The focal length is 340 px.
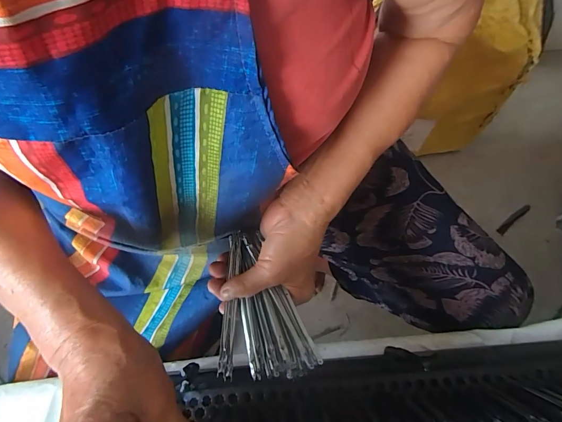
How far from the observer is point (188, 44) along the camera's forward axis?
16.8 centimetres

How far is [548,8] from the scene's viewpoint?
2.319 ft

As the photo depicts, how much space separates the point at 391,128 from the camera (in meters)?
0.310

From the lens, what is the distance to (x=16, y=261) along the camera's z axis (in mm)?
222

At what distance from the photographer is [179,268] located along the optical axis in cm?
39.0

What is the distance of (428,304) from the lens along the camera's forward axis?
0.430 m

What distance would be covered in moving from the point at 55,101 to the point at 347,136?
23.0 cm

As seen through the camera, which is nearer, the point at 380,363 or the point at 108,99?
the point at 108,99

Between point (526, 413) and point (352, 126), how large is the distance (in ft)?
0.850

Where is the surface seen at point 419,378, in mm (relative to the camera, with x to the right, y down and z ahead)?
(123, 149, 313)

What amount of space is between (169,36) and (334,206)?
193 millimetres

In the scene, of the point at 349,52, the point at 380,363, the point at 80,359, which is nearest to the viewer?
the point at 80,359

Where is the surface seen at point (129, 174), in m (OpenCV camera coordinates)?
(-0.090, -0.022, 0.202)

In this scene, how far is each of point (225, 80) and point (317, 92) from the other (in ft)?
0.215

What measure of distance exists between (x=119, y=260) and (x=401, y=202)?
1.093ft

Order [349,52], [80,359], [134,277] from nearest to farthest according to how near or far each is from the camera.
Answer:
[80,359] < [349,52] < [134,277]

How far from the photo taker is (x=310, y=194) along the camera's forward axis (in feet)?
1.003

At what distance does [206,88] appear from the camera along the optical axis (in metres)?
0.193

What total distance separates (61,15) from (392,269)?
0.405m

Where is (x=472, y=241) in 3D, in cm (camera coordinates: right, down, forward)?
(22.0, 3.5, 40.8)

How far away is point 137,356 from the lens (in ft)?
0.673

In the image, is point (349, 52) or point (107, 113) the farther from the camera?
point (349, 52)

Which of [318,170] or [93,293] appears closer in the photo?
[93,293]
